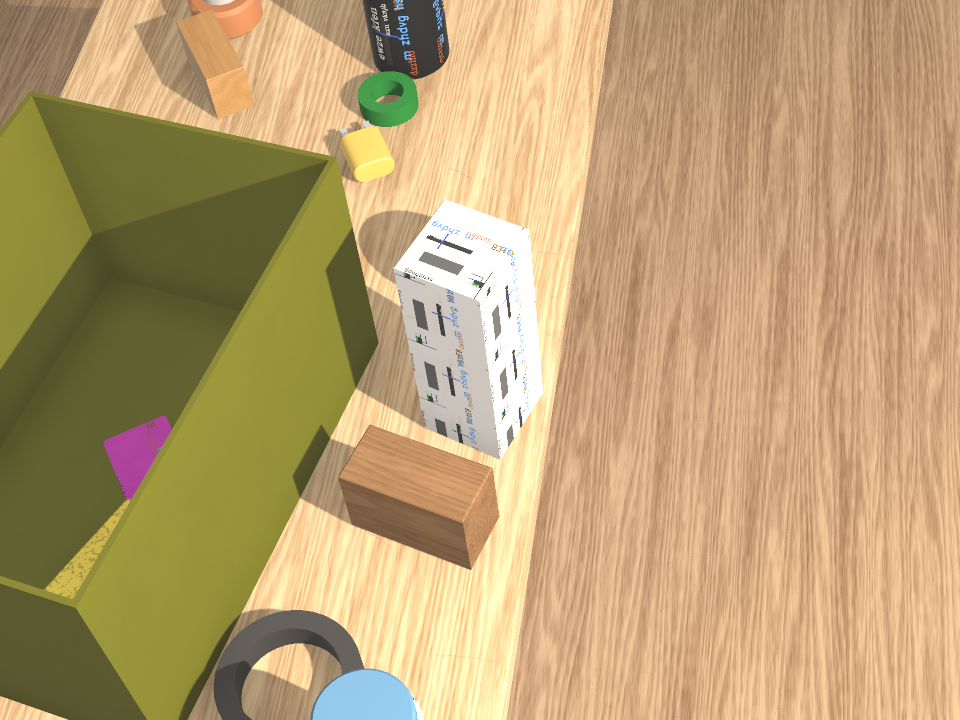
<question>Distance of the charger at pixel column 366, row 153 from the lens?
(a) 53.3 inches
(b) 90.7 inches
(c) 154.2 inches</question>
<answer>(a)</answer>
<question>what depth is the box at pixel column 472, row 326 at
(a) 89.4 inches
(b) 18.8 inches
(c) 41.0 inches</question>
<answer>(c)</answer>
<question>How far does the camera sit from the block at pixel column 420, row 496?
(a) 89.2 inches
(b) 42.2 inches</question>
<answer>(b)</answer>
